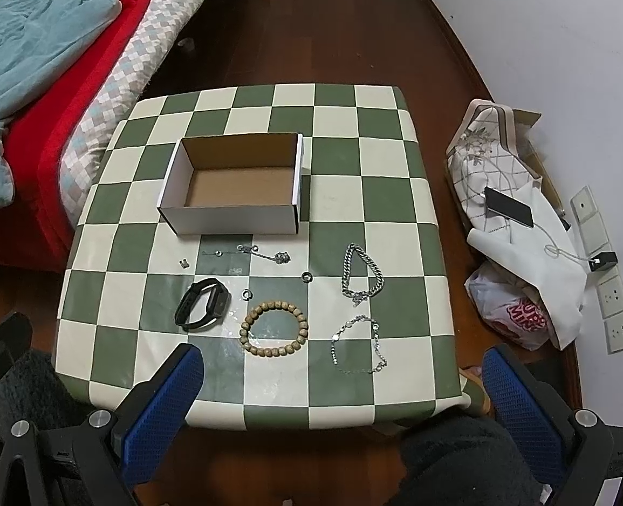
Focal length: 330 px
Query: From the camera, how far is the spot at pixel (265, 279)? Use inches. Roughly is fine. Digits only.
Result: 17
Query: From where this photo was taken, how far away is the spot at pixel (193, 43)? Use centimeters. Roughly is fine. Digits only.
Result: 139
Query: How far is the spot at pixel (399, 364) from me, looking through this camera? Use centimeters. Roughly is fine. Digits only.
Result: 37
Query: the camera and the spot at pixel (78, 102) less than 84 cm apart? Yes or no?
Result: Yes.
